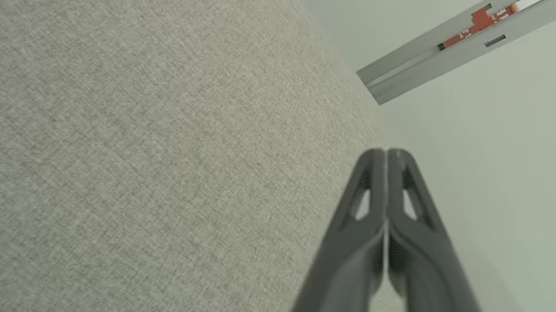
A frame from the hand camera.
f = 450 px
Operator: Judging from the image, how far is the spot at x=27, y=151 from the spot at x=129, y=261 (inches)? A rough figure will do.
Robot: Roughly 2 inches in a straight line.
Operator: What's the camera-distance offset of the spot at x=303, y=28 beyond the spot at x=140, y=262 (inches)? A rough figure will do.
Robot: Around 8 inches, I think.
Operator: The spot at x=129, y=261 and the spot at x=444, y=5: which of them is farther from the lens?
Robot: The spot at x=444, y=5 is deeper.
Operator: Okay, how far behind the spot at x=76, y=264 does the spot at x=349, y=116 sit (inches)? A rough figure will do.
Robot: by 8 inches
